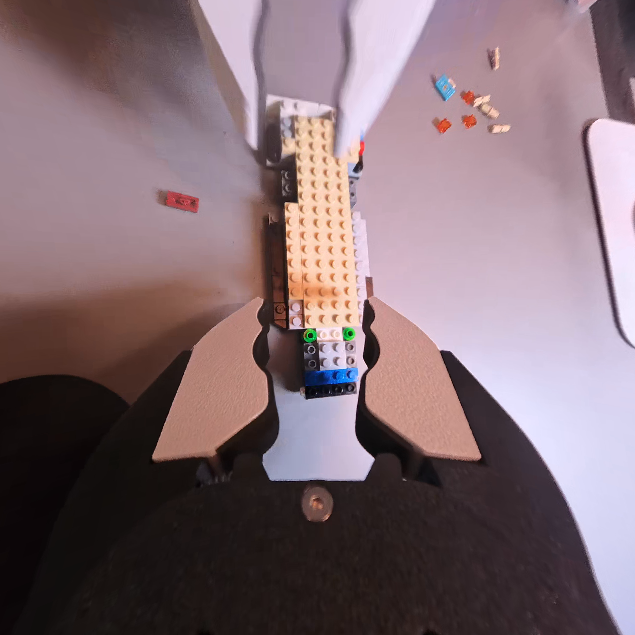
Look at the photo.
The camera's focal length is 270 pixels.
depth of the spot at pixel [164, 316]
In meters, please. roughly 0.147 meters
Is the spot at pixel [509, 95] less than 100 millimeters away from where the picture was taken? nope
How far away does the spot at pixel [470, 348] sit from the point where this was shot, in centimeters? roughly 19.7 centimeters
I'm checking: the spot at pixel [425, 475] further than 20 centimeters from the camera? nope
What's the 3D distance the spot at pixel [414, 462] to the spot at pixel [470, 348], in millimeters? roughly 162 millimeters
